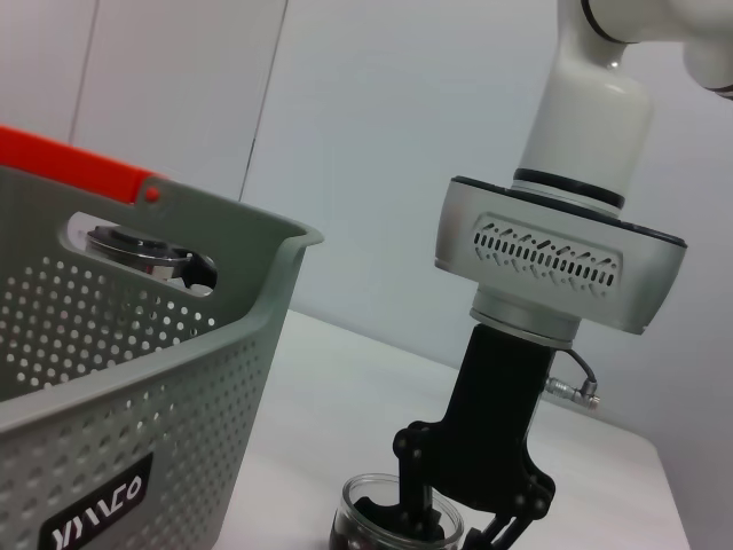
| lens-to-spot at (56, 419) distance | 20.4 cm |
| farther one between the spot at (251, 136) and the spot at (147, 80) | the spot at (251, 136) |
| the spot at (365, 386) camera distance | 74.7 cm |
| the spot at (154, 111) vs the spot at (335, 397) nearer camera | the spot at (335, 397) |
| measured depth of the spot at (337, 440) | 60.1 cm |
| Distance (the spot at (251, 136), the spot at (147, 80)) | 18.0 cm |
